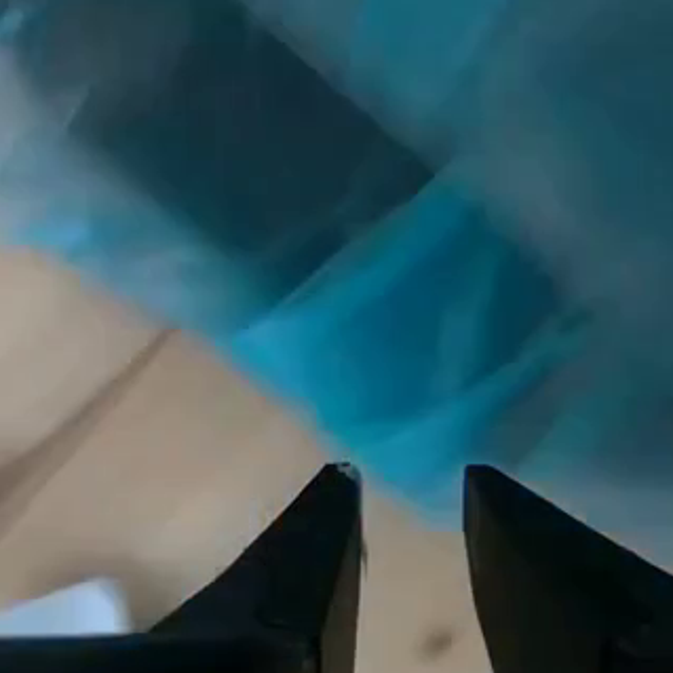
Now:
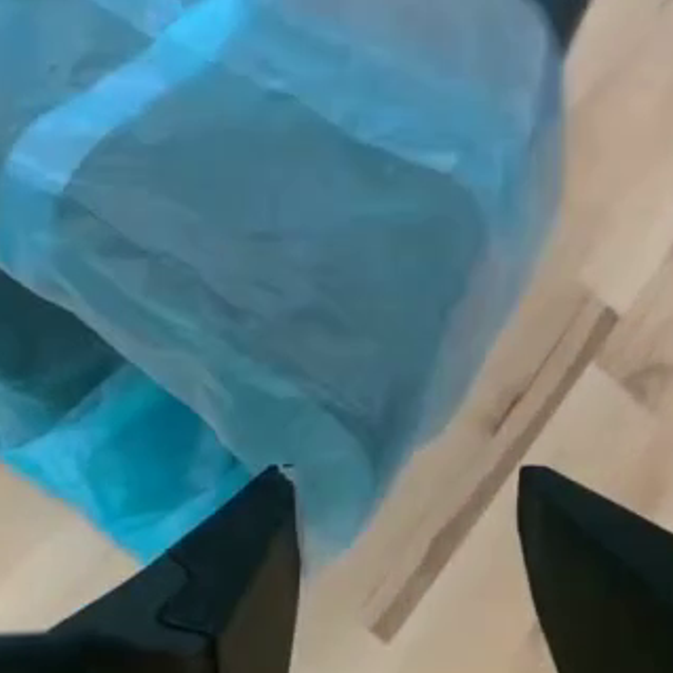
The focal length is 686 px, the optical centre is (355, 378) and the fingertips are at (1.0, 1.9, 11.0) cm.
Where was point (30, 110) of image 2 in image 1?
out of view
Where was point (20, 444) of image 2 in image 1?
[230, 332]
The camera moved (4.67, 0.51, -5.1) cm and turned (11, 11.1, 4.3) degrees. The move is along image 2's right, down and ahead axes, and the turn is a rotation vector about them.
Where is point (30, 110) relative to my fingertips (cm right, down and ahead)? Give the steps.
In image 1: out of view, so can't triangulate
Depth ≈ 10.5 cm
Right of the camera = (x - centre x) · depth / focal length = (30 - 355) · 10.5 / 686 = -5.0 cm
Down from the camera = (y - centre y) · depth / focal length = (110 - 378) · 10.5 / 686 = -4.1 cm
From the fingertips = (right, down, depth) - fingertips = (-5.0, -4.1, 10.5) - (1.0, 1.9, 11.0) = (-6.0, -6.0, -0.5) cm
Would the fingertips close on that exact spot? no
